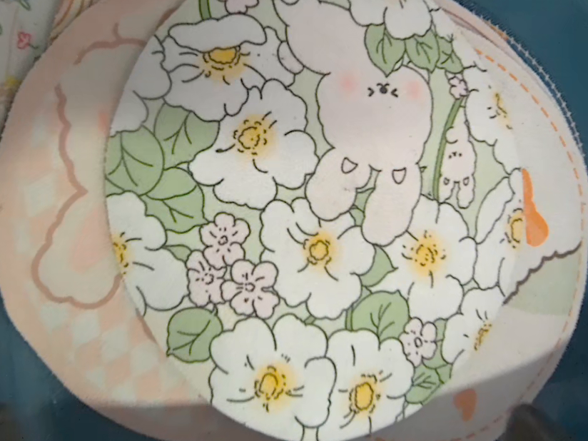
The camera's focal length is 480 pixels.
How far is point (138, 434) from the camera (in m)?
0.19
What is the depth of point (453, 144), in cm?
20.8
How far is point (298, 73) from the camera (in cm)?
19.1
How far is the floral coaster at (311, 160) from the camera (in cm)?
19.4
